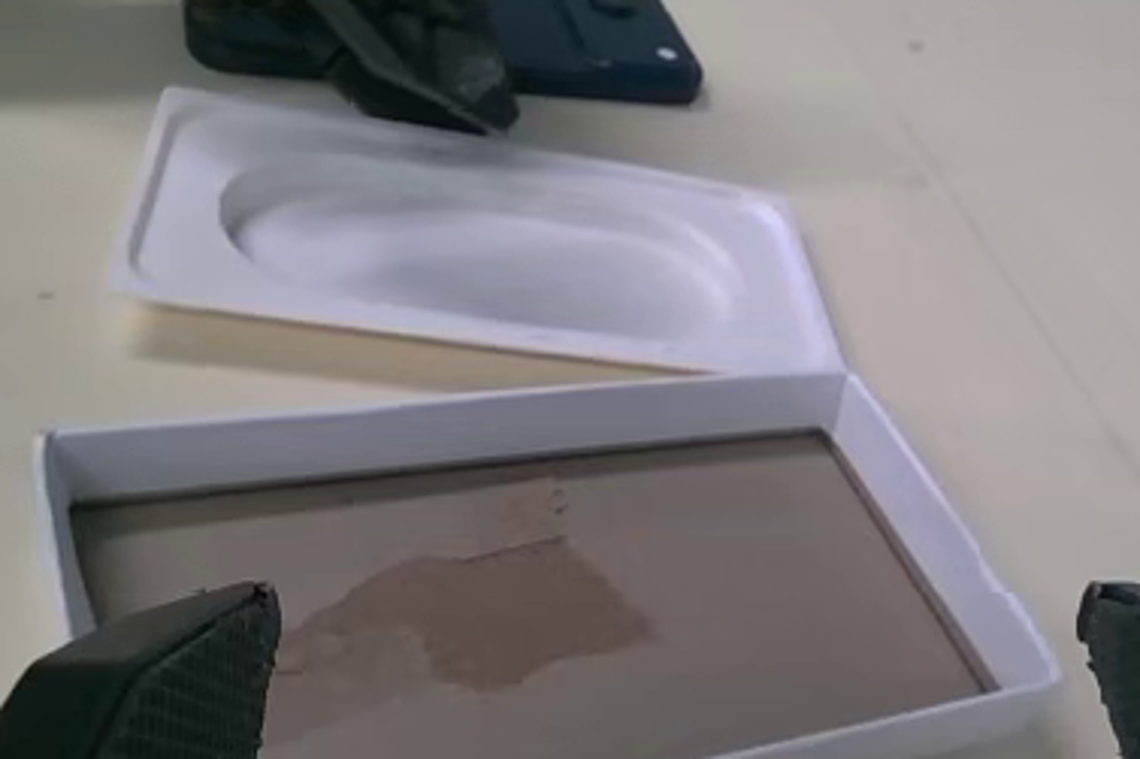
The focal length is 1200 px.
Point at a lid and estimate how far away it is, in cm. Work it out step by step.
Position in the image: (285, 213)
Opposite edges: (138, 190), (821, 304)
Size in the image = sqrt((821 - 138)**2 + (304 - 190)**2) = 692 px
Physical size ~ 16.6 cm
Distance from the camera = focal length * physical size / size in the image = 1200 * 16.6 / 692 = 28.8 cm
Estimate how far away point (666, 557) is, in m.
0.240
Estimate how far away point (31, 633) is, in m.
0.191
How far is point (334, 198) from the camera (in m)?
0.298
